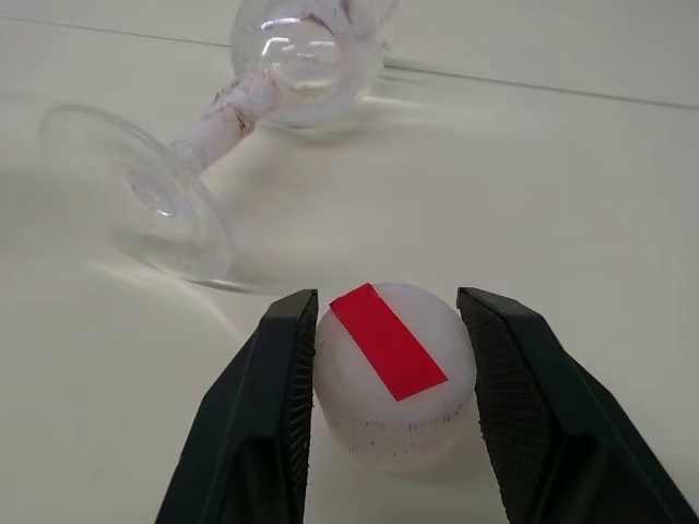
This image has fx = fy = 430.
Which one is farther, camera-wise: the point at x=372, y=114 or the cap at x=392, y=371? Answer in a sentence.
Depth comparison of the point at x=372, y=114 and the cap at x=392, y=371: the farther is the point at x=372, y=114.
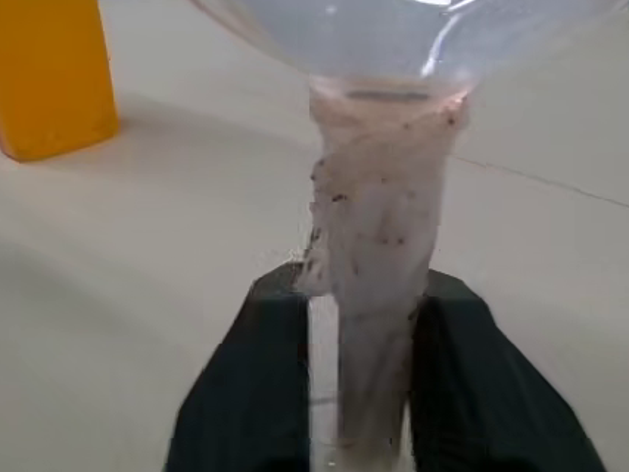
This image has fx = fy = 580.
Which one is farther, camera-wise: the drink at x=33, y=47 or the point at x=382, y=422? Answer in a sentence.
Depth comparison of the drink at x=33, y=47 and the point at x=382, y=422: the farther is the drink at x=33, y=47.
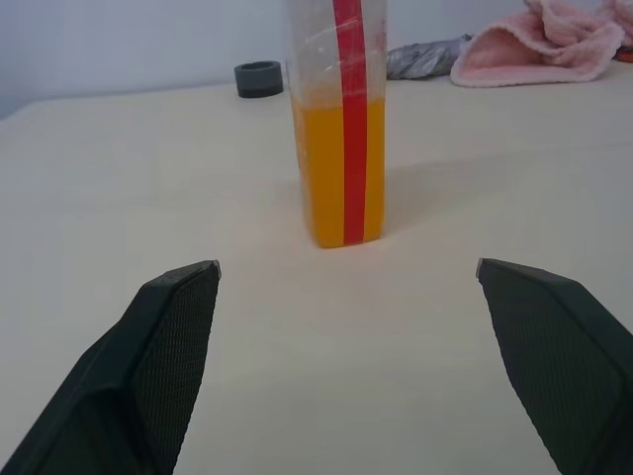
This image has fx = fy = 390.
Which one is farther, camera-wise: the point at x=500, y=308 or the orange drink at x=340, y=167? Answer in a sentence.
Depth comparison of the point at x=500, y=308 and the orange drink at x=340, y=167: the farther is the orange drink at x=340, y=167.
